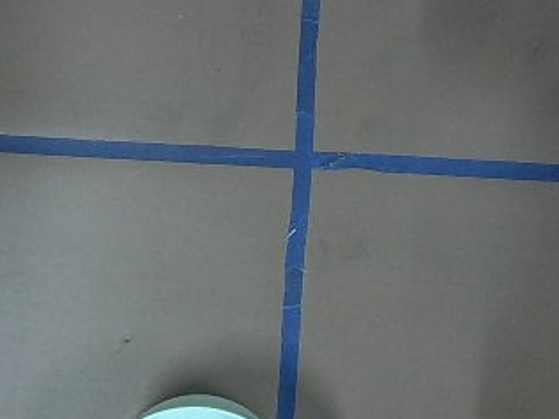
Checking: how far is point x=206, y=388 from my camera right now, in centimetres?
47.9
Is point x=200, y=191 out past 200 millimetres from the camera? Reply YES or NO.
YES.
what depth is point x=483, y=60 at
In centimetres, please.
45.2
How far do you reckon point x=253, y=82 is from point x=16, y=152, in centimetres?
13.8
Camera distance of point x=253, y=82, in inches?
17.7
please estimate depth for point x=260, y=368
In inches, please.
18.8
